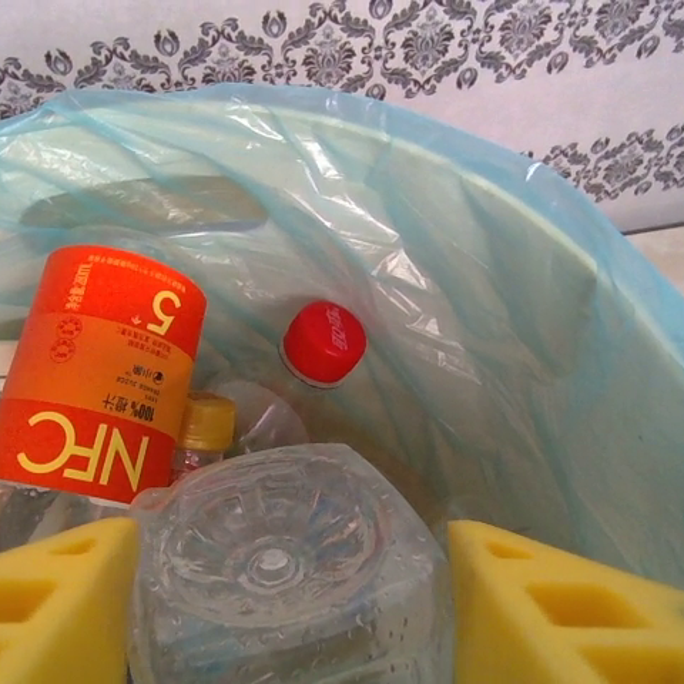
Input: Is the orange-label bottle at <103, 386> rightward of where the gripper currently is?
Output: No.
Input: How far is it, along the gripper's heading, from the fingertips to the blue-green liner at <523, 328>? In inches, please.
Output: Approximately 2.9 inches.
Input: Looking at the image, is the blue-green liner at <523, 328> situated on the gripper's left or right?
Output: Right.
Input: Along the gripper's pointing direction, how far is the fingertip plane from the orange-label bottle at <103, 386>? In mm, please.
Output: Approximately 75 millimetres.
